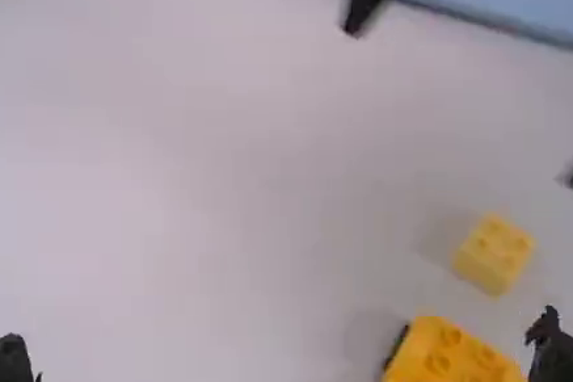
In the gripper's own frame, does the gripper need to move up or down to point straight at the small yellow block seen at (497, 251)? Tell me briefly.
It's down in the gripper's frame.
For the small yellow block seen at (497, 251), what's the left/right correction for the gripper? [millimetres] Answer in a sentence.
Relative to the jaws, the side-to-side position of the small yellow block seen at (497, 251) is 117 millimetres to the right.
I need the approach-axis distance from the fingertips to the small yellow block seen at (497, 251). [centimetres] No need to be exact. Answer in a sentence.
Depth-wise, along the approach, the small yellow block seen at (497, 251) lies in front of the fingers by 16 centimetres.
